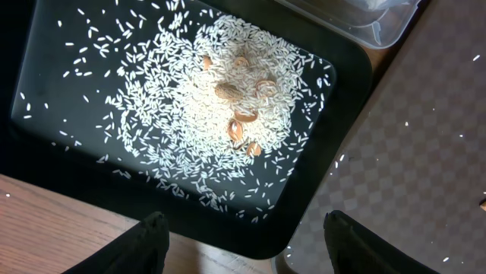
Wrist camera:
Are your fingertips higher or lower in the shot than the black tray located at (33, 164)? Lower
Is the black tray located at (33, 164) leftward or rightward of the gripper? Left
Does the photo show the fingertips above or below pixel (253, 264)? Above
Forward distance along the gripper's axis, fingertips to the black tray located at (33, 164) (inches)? 4 in
